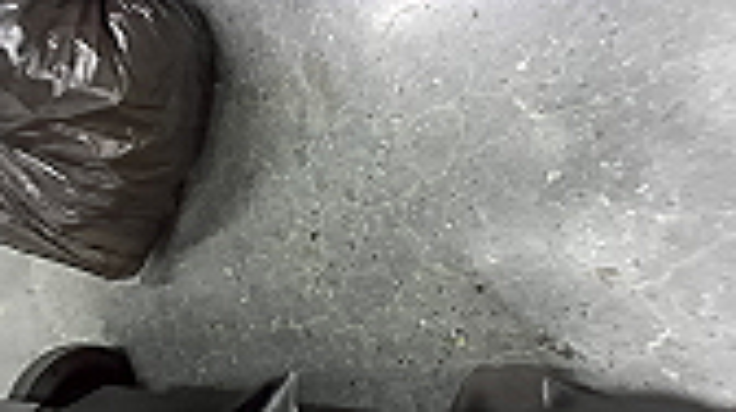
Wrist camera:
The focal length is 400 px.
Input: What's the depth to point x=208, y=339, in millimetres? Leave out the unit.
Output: 486
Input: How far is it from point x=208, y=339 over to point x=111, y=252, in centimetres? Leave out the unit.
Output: 15.3
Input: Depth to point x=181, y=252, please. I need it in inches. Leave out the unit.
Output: 19.0
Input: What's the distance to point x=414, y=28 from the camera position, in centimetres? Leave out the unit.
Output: 30.4
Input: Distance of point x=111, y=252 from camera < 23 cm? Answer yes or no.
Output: no
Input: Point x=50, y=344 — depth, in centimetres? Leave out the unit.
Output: 70.3
